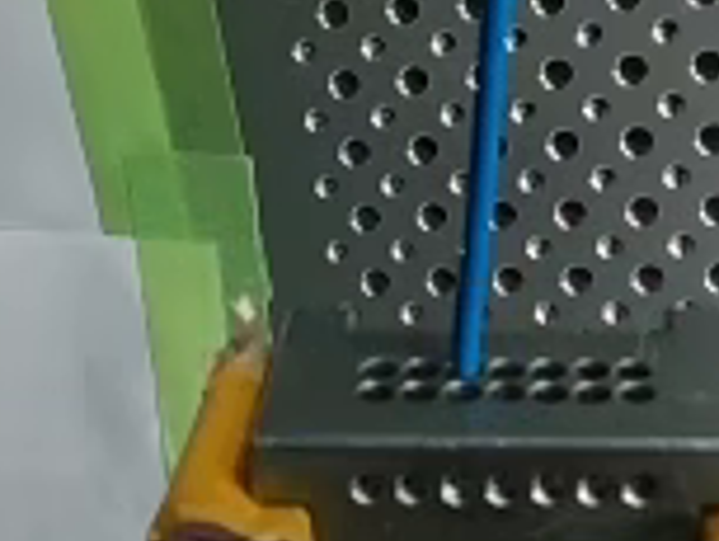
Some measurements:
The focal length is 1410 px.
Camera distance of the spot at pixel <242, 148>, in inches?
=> Approximately 16.1in
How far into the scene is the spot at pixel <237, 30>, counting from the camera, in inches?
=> Approximately 15.6in
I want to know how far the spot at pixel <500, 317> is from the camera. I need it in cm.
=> Approximately 40.7cm
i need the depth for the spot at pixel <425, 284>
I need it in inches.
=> Approximately 16.1in
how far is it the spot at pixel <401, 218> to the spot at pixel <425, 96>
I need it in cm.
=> Approximately 3.8cm
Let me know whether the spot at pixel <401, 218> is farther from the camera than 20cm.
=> Yes
